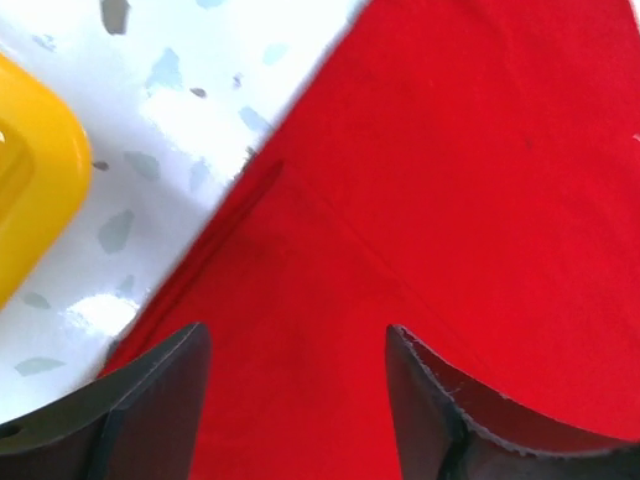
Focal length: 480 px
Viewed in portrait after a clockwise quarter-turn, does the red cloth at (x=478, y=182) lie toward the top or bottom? Bottom
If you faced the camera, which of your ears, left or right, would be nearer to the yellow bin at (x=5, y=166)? Right
